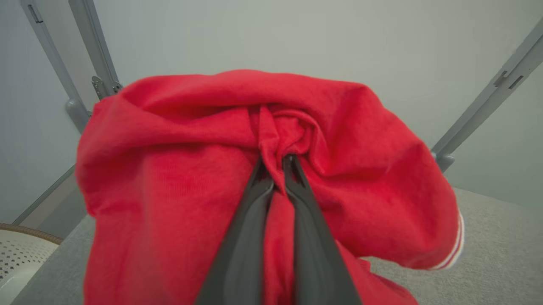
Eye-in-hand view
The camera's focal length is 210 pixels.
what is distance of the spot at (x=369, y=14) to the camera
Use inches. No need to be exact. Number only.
14

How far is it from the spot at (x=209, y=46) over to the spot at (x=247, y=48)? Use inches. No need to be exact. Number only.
3

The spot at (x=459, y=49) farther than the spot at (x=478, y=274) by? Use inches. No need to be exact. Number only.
8

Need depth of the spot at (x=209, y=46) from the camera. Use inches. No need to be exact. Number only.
16

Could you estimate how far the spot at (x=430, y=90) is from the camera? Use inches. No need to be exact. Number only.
18

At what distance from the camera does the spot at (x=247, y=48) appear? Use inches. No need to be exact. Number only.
16

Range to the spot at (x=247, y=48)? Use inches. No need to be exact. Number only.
16

